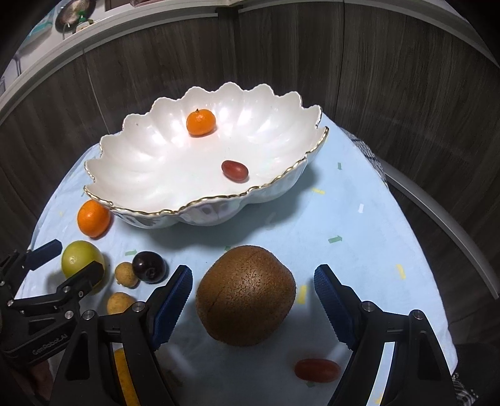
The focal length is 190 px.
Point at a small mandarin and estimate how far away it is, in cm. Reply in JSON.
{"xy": [201, 122], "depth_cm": 25.5}
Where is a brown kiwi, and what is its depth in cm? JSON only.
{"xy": [246, 294], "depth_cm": 8.9}
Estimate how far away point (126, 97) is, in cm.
36.5
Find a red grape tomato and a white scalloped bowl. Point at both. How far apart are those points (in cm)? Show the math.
Red grape tomato: pixel (235, 170), depth: about 19.3 cm
White scalloped bowl: pixel (131, 175), depth: about 21.0 cm
Offset across the image: about 13.8 cm
Depth offset = 21.0 - 19.3 = 1.7 cm
Straight-line distance = sqrt(offset across the image^2 + depth offset^2) = sqrt(13.8^2 + 1.7^2) = 13.9 cm
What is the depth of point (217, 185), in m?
0.200
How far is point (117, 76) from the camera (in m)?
0.307
